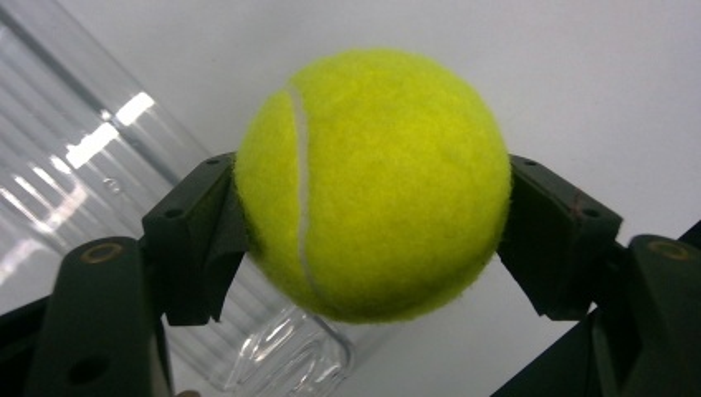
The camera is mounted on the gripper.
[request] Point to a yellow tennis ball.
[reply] (x=372, y=181)
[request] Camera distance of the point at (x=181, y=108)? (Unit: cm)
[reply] about 18.7 centimeters
